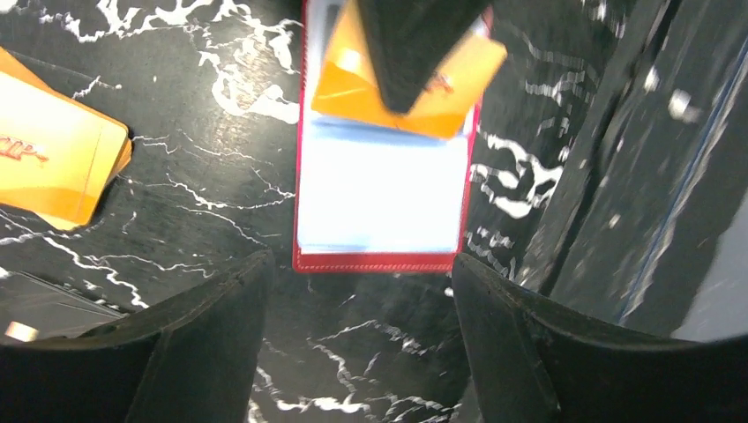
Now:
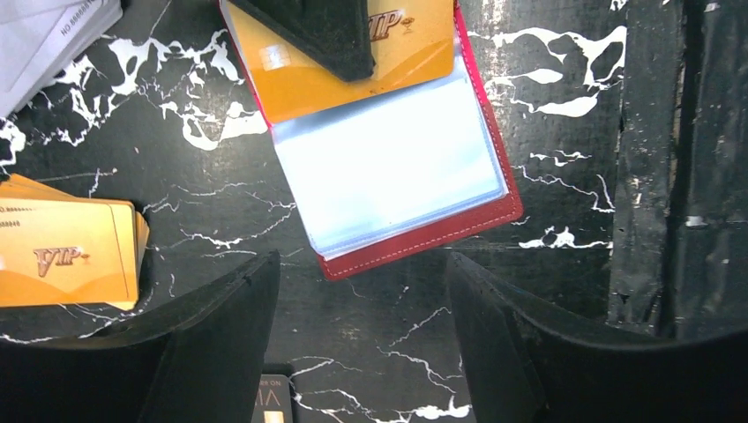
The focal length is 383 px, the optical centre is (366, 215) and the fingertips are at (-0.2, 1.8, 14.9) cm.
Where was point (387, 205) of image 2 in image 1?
[371, 227]
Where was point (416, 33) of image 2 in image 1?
[449, 101]
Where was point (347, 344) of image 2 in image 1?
[282, 328]
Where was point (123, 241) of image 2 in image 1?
[99, 161]
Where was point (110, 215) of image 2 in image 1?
[98, 131]
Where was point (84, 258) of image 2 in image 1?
[40, 160]
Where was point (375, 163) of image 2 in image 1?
[377, 191]
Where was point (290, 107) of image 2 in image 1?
[335, 106]
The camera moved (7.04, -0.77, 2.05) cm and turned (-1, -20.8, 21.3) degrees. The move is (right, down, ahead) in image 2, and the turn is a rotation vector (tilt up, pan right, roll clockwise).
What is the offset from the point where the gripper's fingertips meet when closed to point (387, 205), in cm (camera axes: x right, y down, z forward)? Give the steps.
Same point in image 1: (371, 227)
Lens distortion: small
Without the rotation = (371, 227) rotated by (1, 20.8, -21.3) degrees = (517, 191)
Parallax in x = 517 - 387 = 130 px
Pixels from centre = 517 - 366 = 151 px
Depth = (focal length * move right - pixels from centre * move ahead) / parallax = (383 * 7.04 - 151 * 2.05) / 130 = (2696.32 - 309.55) / 130 = 2386.77 / 130 = 18.4 cm
Right of the camera = (x - centre x) * depth / focal length = (387 - 366) * 18.4 / 383 = 1.0 cm
Down from the camera = (y - centre y) * depth / focal length = (205 - 215) * 18.4 / 383 = -0.5 cm
Offset = (right, down, depth) - fingertips = (1.0, -0.5, 18.4) - (-0.2, 1.8, 14.9) = (1.2, -2.3, 3.5) cm
Between the fingers? no
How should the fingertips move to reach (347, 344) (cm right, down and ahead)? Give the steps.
Same point in image 1: (282, 328)
Lens distortion: small
Without the rotation = (282, 328) rotated by (1, 20.8, -21.3) degrees = (465, 319)
Parallax in x = 465 - 347 = 118 px
Pixels from centre = 465 - 366 = 99 px
Depth = (focal length * move right - pixels from centre * move ahead) / parallax = (383 * 7.04 - 99 * 2.05) / 118 = (2696.32 - 202.95) / 118 = 2493.37 / 118 = 21.1 cm
Right of the camera = (x - centre x) * depth / focal length = (347 - 366) * 21.1 / 383 = -1.0 cm
Down from the camera = (y - centre y) * depth / focal length = (344 - 215) * 21.1 / 383 = 7.1 cm
Offset = (right, down, depth) - fingertips = (-1.0, 7.1, 21.1) - (-0.2, 1.8, 14.9) = (-0.8, 5.3, 6.2) cm
Between the fingers? no
